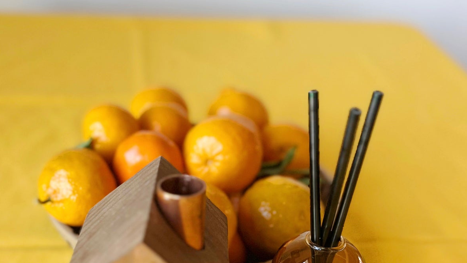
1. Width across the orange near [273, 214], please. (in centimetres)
6.4 centimetres.
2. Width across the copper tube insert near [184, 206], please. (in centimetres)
2.6 centimetres.
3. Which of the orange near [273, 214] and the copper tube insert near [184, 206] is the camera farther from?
The orange.
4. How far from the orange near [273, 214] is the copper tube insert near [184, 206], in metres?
0.198 metres.
